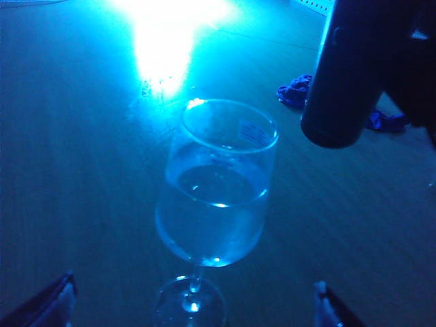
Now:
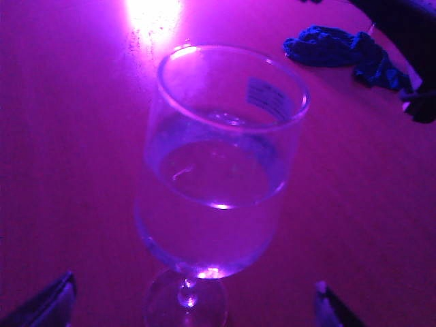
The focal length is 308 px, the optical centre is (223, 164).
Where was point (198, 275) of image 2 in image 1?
[205, 264]
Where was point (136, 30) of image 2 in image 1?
[148, 79]
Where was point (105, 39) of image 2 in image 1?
[121, 86]
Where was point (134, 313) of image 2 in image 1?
[145, 316]
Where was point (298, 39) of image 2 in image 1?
[290, 87]
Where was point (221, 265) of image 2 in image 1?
[221, 255]
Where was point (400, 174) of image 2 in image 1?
[382, 204]
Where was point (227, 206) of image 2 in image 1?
[226, 205]
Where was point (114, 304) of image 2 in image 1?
[128, 309]
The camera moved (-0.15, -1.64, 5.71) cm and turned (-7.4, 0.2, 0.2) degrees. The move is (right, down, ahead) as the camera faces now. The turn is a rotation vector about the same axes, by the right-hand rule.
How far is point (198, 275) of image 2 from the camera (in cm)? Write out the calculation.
Match in image 1: (205, 264)
Lens distortion: small
Without the rotation = (205, 264) rotated by (7.4, -0.2, -0.2) degrees = (205, 222)
Disparity in y = 222 − 275 = -53 px
Pixels from centre = 222 − 164 = 58 px
Depth = (focal length × move down − pixels from centre × move ahead) ÷ disparity = (308 × (-1.64) − 58 × 5.71) ÷ (-53) = (-505.12 − 331.18) ÷ (-53) = -836.3 ÷ (-53) = 15.8 cm
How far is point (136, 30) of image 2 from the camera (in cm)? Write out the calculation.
Match in image 1: (148, 79)
Lens distortion: small
Without the rotation = (148, 79) rotated by (7.4, -0.2, -0.2) degrees = (143, 35)
Disparity in x = 143 − 136 = 7 px, too small to triangulate
Estimated depth ≈ 59.7 cm
